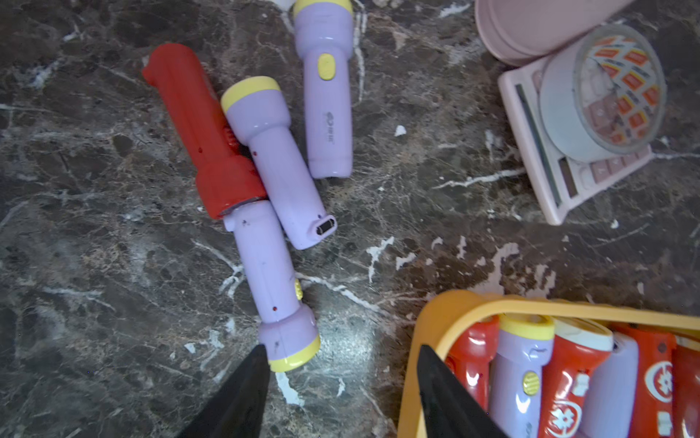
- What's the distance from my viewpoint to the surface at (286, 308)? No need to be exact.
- About 19 centimetres.
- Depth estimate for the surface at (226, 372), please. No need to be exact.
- 22 centimetres.
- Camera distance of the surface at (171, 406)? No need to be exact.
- Roughly 22 centimetres.
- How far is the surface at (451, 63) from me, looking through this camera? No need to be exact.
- Looks like 22 centimetres.
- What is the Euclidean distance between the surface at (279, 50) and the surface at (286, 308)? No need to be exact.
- Straight line: 20 centimetres.
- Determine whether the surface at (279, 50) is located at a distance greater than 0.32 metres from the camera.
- no
